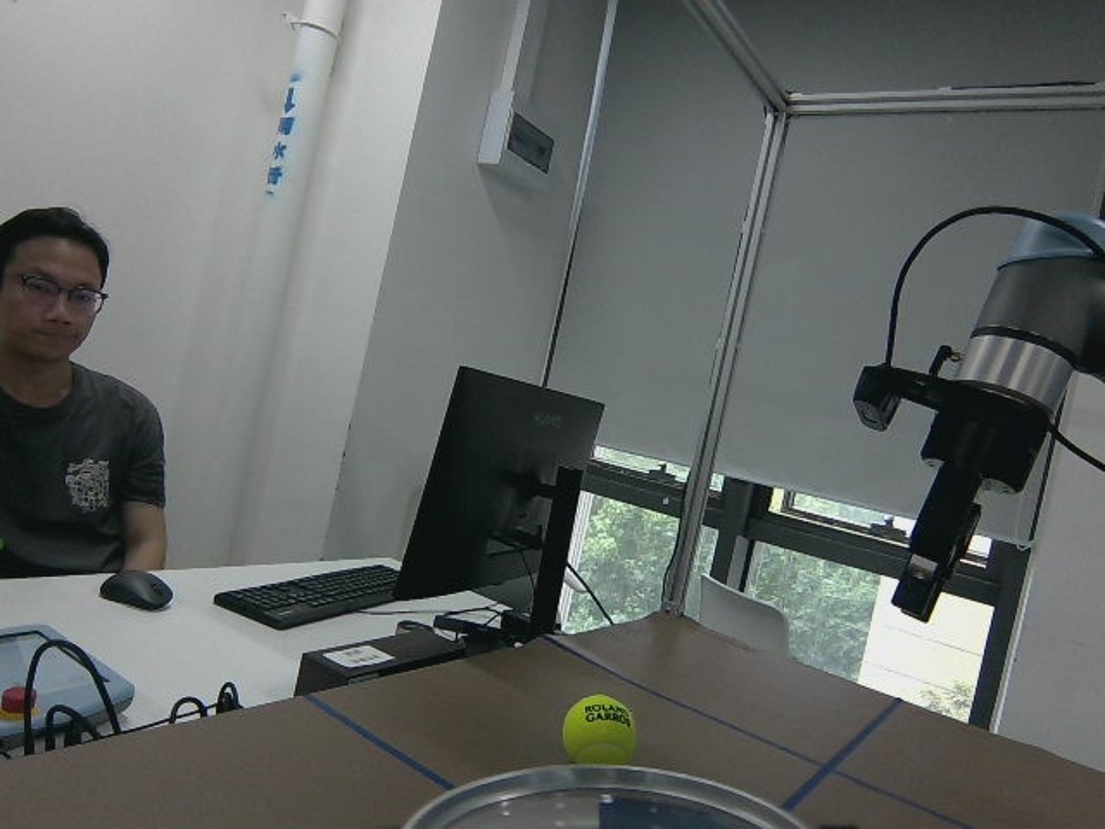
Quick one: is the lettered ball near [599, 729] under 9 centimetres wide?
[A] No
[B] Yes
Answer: B
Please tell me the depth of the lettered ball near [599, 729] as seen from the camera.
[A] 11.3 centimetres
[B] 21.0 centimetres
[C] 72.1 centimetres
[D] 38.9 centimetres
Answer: C
